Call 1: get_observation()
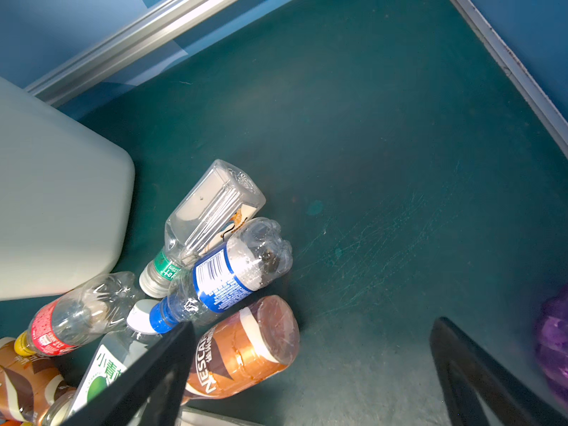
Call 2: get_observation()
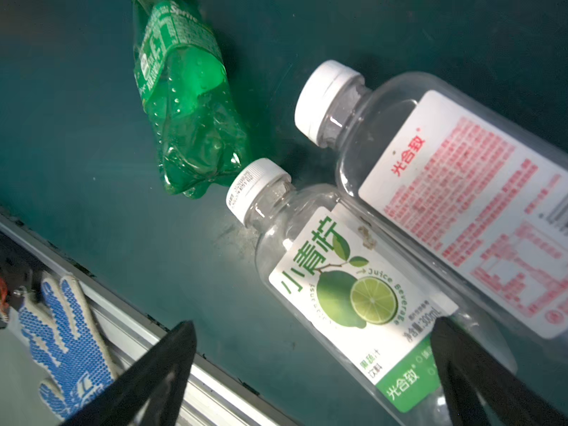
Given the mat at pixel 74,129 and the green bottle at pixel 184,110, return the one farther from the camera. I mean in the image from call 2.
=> The mat
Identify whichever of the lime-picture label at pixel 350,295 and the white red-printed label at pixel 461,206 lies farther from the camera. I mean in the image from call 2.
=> The lime-picture label
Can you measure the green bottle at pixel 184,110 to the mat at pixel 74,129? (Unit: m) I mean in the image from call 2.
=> 0.19 metres
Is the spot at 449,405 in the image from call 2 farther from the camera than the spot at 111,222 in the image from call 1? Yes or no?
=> No
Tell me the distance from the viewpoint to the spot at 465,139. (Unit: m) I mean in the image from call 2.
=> 0.09 metres
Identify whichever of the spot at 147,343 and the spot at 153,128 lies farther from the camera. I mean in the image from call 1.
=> The spot at 153,128
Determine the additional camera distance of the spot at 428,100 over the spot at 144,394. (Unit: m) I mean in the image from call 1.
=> 0.16 metres
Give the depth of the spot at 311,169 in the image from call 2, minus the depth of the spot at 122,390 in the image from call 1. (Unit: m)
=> 0.08 metres
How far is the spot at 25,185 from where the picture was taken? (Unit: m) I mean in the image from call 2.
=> 0.31 metres
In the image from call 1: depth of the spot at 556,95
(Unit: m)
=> 0.21 metres
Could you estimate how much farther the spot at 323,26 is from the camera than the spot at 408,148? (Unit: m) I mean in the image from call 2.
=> 0.05 metres
